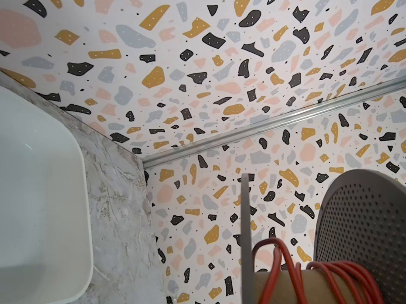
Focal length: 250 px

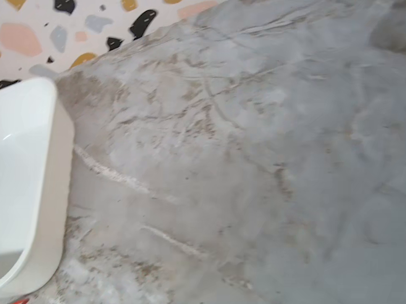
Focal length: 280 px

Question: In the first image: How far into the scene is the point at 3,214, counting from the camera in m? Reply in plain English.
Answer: Somewhere near 0.372 meters.

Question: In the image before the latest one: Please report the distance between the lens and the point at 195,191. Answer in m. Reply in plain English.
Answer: About 0.850 meters from the camera.

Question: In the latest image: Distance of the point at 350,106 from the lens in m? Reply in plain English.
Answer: It's 0.307 meters away.

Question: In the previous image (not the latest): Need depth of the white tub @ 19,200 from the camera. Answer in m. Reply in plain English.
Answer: Its depth is about 0.401 meters.

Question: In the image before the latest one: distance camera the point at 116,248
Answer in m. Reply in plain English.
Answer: About 0.571 meters from the camera.

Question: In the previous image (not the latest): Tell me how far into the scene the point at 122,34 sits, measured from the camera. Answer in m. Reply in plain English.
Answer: Somewhere near 0.470 meters.

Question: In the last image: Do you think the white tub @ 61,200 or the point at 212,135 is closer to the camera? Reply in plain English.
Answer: Going with the white tub @ 61,200.

